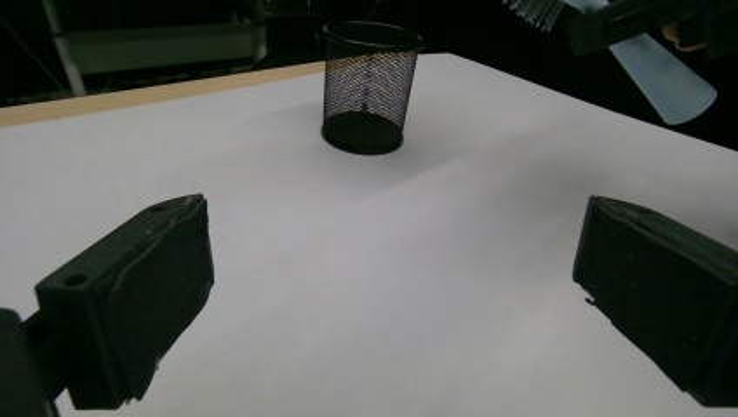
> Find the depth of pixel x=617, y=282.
3.2 inches
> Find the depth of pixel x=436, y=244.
10.5 inches
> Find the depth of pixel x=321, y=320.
8.1 inches
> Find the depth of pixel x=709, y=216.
13.4 inches
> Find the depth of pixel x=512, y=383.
7.5 inches
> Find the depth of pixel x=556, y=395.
7.3 inches
